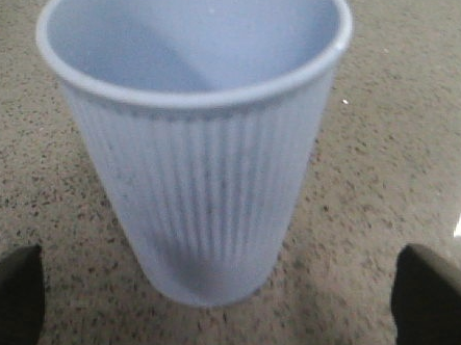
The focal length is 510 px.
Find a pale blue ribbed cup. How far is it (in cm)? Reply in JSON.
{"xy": [194, 60], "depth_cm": 17.3}
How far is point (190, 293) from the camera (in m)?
0.18
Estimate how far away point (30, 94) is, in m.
0.29
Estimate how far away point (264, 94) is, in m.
0.11
